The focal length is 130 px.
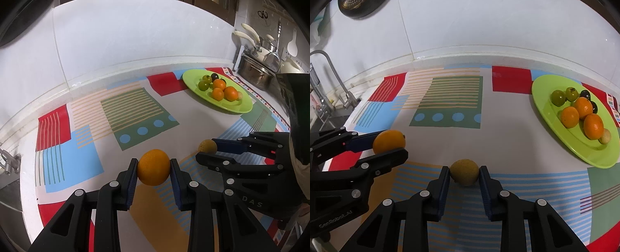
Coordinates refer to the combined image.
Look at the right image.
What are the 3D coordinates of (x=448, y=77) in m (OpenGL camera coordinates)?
(-0.033, 0.103, -0.250)

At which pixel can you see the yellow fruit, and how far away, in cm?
[464,172], 10.5 cm

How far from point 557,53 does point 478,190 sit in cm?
31.3

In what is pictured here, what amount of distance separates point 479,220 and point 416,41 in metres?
0.340

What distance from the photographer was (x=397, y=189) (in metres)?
0.117

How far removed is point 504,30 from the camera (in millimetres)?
194

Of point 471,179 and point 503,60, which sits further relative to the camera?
point 503,60

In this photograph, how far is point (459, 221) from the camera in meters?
0.094

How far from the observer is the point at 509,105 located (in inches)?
7.29

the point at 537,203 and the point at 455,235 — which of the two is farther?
the point at 455,235

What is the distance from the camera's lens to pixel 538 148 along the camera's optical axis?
13.4 centimetres

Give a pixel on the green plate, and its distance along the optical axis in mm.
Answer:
(544, 91), 182 mm

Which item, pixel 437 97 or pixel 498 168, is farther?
pixel 437 97

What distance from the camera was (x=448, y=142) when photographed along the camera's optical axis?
15.3 centimetres

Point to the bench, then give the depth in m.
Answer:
[503, 142], 0.145 m

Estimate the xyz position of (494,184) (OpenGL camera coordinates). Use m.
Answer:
(0.023, -0.044, -0.086)

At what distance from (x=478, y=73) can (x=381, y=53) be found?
272mm

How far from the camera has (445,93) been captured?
0.220m

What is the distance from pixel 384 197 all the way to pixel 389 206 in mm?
81

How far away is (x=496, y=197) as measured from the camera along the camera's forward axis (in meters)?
0.073
